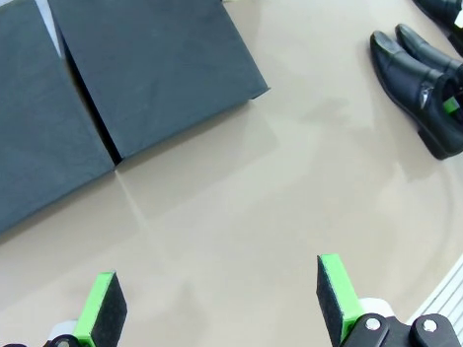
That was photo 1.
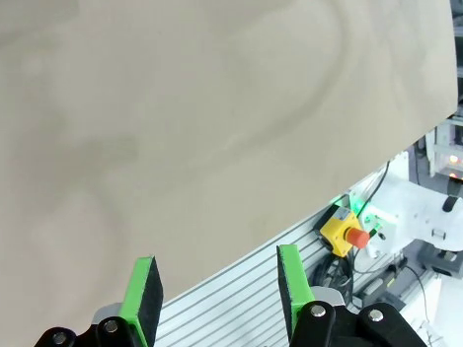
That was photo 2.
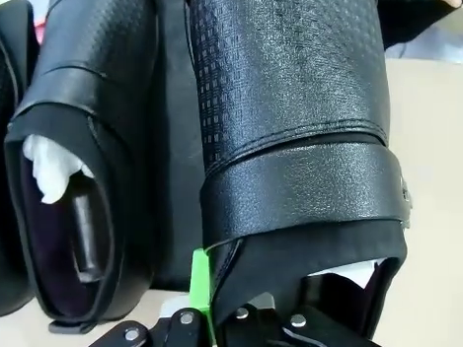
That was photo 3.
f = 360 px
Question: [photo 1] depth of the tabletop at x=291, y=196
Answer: approx. 19.4 inches

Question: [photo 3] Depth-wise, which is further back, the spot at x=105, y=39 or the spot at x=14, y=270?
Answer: the spot at x=14, y=270

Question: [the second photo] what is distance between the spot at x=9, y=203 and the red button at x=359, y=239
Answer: approx. 24.2 inches

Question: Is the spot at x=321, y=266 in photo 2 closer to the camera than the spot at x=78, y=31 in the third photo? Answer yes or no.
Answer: no

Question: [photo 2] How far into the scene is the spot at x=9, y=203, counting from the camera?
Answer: approx. 11.5 inches

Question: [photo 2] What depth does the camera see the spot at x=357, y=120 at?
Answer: approx. 20.6 inches

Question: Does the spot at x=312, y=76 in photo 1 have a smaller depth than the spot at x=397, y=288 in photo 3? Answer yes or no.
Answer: no

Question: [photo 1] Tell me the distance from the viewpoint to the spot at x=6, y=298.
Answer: approx. 14.0 inches

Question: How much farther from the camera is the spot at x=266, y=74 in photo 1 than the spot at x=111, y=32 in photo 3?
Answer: 14.7 inches

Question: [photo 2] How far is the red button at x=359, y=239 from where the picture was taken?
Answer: approx. 26.7 inches

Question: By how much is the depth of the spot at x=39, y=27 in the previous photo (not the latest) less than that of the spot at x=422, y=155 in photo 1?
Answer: 12.4 inches

